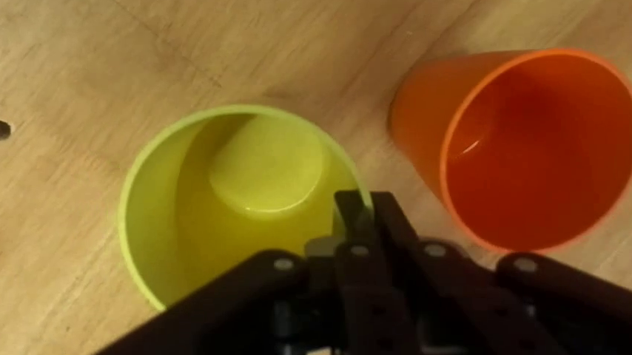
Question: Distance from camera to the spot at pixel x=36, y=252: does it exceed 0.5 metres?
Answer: No.

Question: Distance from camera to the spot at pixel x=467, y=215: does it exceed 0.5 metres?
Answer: No.

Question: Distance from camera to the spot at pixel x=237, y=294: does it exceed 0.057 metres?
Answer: Yes.

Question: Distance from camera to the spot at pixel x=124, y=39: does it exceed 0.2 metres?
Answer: Yes.

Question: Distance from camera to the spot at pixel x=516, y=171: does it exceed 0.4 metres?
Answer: No.

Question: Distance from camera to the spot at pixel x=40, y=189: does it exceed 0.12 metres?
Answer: Yes.

